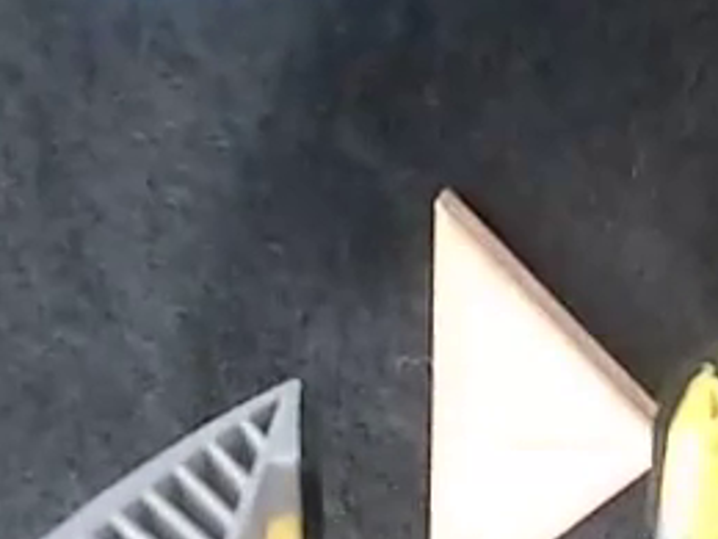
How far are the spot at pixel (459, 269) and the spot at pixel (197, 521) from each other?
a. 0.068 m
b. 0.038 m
b.
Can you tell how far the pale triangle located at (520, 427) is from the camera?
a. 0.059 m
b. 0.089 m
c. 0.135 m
c.
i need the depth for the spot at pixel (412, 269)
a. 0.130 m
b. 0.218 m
a.
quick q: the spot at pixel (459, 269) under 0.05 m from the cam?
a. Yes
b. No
b.
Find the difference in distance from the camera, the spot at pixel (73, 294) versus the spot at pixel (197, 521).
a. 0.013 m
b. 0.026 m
b.
